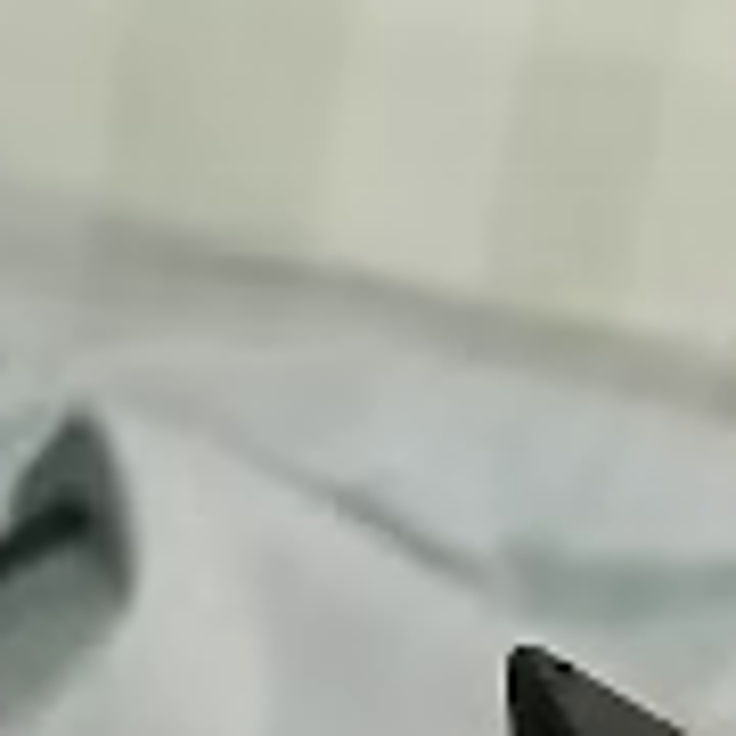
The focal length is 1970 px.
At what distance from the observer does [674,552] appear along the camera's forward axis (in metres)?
0.358

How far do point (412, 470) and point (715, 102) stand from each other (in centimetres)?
8.6

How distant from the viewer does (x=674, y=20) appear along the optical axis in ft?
1.041

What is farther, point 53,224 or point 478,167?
point 478,167

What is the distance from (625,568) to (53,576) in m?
0.132

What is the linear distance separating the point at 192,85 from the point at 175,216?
1.7 cm

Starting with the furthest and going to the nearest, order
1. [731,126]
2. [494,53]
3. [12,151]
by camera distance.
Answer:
1. [731,126]
2. [494,53]
3. [12,151]

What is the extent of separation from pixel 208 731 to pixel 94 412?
5.7 cm

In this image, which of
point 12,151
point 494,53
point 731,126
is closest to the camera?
point 12,151

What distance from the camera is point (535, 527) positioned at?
32.4 centimetres

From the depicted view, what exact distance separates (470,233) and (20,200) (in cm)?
8.4

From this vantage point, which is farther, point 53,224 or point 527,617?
point 527,617

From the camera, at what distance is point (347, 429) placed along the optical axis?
0.283 metres

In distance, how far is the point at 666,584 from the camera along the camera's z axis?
359 millimetres

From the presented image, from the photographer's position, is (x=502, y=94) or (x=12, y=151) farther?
(x=502, y=94)

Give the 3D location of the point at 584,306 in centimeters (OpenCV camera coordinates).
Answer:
(3.5, -1.0, 31.8)

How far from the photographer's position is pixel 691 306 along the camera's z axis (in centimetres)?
34.2

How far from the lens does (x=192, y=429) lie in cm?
25.9

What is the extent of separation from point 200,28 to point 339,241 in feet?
0.134

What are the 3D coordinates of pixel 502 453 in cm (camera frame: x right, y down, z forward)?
(2.1, 1.4, 31.2)

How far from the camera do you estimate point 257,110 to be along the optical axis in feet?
0.833

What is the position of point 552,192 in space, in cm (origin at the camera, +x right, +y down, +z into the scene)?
(2.8, -2.7, 30.4)

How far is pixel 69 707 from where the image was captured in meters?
0.255
